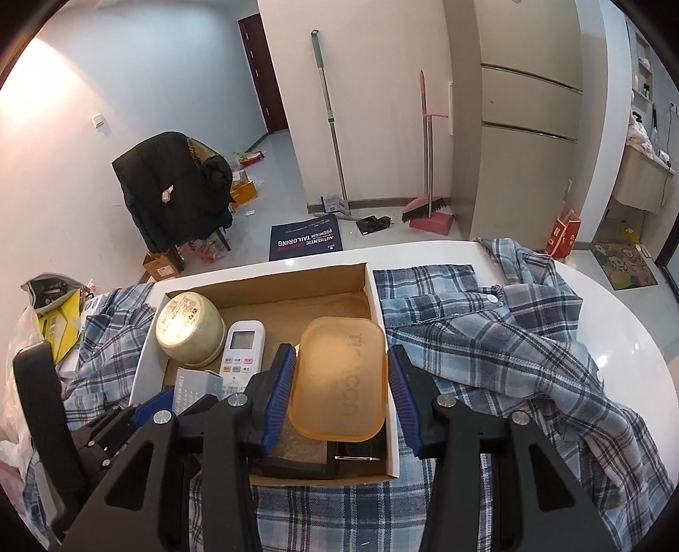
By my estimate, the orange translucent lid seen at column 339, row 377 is 10.7 cm from the camera.
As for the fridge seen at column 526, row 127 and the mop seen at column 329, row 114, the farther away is the mop.
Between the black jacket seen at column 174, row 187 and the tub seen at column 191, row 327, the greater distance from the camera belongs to the black jacket.
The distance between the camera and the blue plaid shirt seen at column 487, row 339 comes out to 18.6 cm.
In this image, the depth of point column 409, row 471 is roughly 15.3 cm.
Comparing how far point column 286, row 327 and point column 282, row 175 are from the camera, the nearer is point column 286, row 327.
